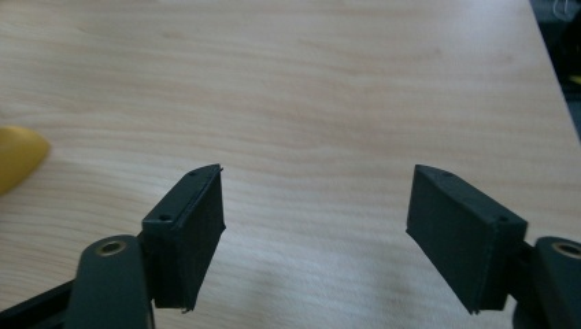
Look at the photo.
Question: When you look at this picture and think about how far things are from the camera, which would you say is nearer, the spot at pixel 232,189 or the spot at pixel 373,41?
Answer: It looks like the spot at pixel 232,189 is nearer.

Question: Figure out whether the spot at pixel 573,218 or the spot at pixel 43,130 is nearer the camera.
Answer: That would be the spot at pixel 573,218.

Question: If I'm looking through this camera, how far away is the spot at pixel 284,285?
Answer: Approximately 12.6 cm.

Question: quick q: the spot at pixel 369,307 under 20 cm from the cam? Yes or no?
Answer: Yes

